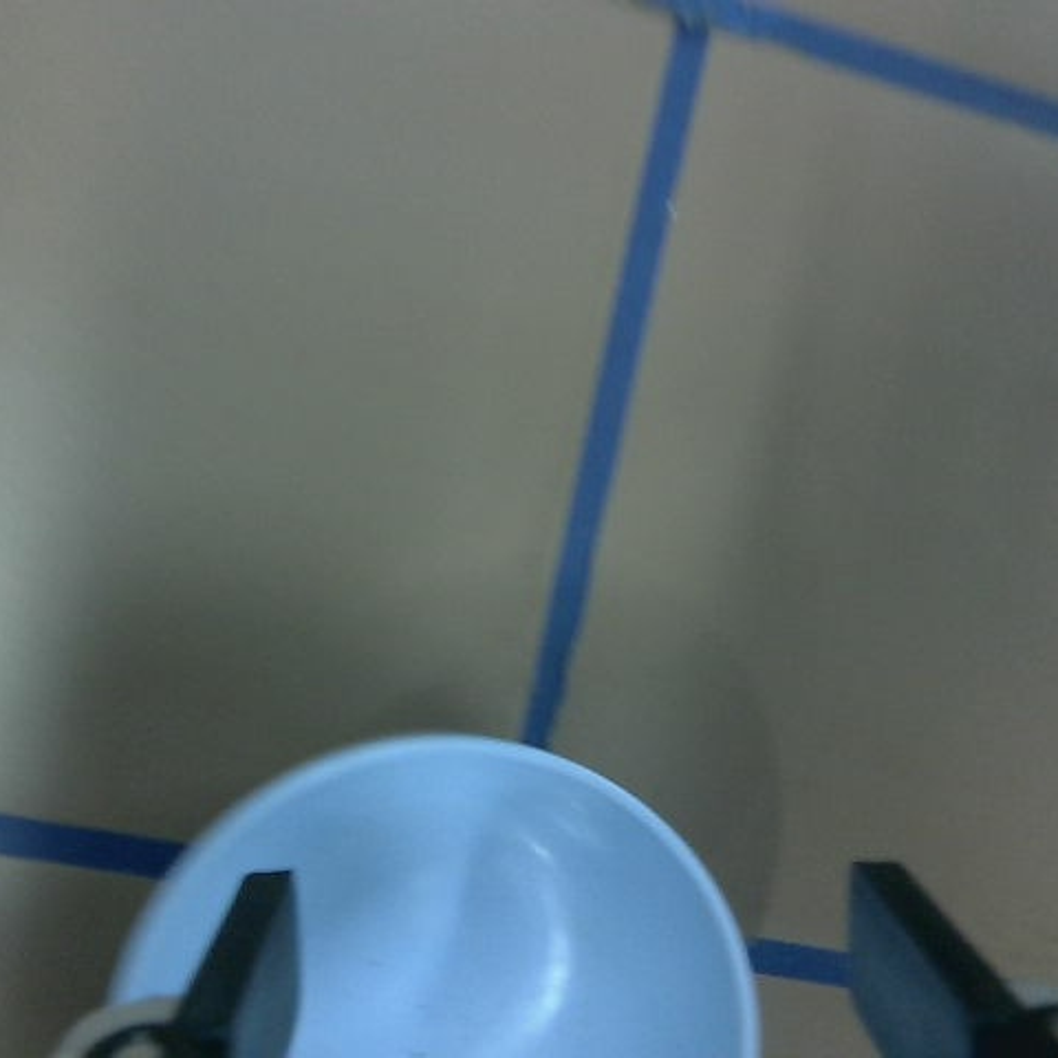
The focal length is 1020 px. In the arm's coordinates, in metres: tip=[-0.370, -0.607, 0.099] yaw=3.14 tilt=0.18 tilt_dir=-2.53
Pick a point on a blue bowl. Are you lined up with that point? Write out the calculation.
Blue bowl: pixel (439, 926)
Where the gripper would land: (486, 762)
Gap right in the picture ≈ -0.012 m
Gap up in the picture ≈ -0.046 m
Picture right, in the arm's axes = (cos(yaw), sin(yaw)) = (cos(3.14), sin(3.14)) = (-1.000, 0.002)
Picture up, in the arm's axes = (-sin(yaw), cos(yaw)) = (-0.002, -1.000)
Move = gap right × picture right + gap up × picture up = -0.012 × (-1.000, 0.002) + (-0.046) × (-0.002, -1.000) = (0.012, 0.046) m
Goal = tip + move = (-0.370, -0.607) + (0.012, 0.046) = (-0.358, -0.561) m
Length of the move = √(0.012² + 0.046²) = 0.048 m
Lined up (within 0.02 m)? 0.048 ≥ 0.02, so no
